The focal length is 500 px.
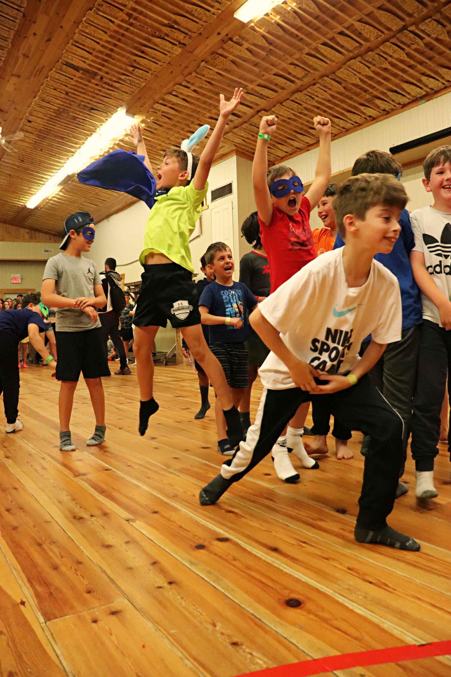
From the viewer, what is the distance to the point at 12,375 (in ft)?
11.3

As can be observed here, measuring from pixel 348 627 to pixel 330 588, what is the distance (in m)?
0.17

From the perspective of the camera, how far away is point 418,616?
1054 mm

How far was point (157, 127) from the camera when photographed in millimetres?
8102

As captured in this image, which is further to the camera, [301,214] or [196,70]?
[196,70]

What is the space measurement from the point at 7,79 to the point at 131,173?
6.22 meters

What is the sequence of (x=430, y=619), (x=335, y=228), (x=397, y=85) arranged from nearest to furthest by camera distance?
(x=430, y=619)
(x=335, y=228)
(x=397, y=85)

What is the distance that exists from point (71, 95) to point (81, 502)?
24.0 ft

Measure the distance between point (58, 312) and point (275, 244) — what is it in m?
1.37

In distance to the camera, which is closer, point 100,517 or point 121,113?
point 100,517

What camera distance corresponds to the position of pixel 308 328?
1.47 meters

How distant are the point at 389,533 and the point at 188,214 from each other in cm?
165

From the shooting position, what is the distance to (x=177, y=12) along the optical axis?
5586 millimetres

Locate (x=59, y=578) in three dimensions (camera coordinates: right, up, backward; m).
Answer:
(-0.43, -0.62, -1.30)

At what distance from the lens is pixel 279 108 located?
691 cm

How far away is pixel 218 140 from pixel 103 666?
1867mm

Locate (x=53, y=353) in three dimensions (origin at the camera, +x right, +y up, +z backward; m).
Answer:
(-3.21, -0.29, -9.37)

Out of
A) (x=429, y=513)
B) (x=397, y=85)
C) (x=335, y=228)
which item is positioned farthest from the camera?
(x=397, y=85)

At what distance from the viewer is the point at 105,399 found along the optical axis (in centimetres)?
484

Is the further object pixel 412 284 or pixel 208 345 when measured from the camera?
pixel 208 345

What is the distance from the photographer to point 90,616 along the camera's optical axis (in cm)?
111

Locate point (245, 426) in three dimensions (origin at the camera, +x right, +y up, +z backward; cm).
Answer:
(11, -50, -287)

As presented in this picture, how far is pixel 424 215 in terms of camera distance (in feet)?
6.04
